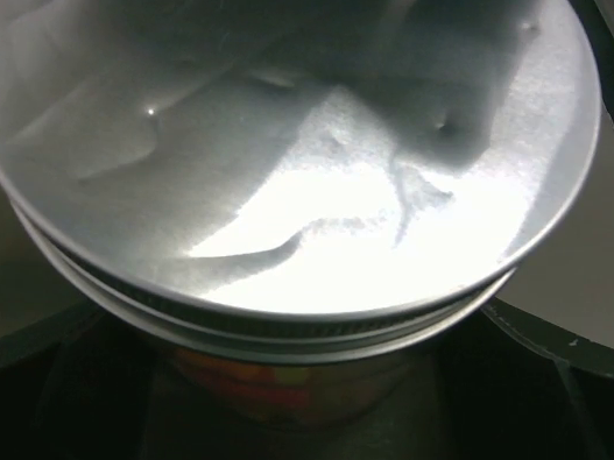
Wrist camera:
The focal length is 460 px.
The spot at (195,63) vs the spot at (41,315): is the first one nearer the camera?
Yep
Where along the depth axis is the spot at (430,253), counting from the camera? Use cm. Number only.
5.3
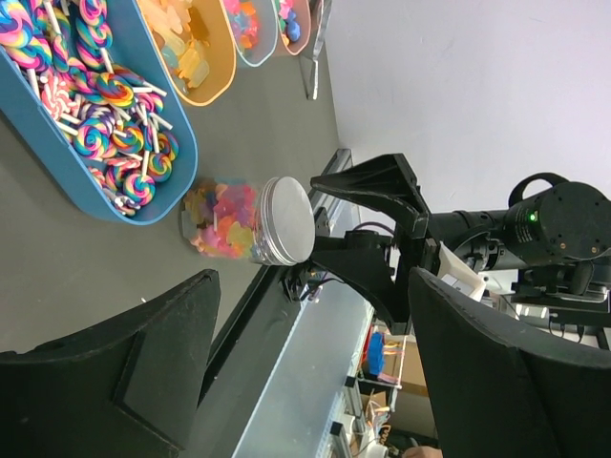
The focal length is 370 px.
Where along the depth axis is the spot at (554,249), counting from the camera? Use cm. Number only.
25.9
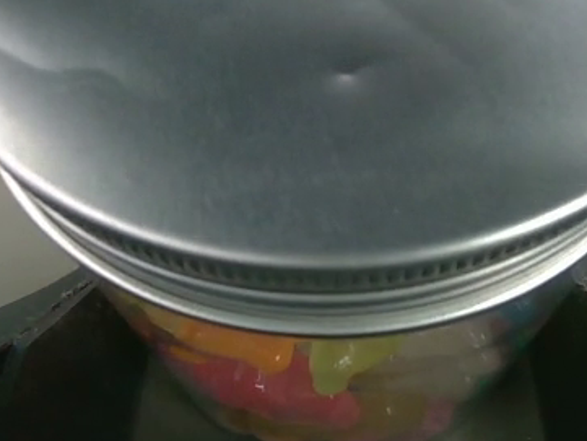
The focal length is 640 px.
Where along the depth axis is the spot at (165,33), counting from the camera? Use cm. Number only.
5.5
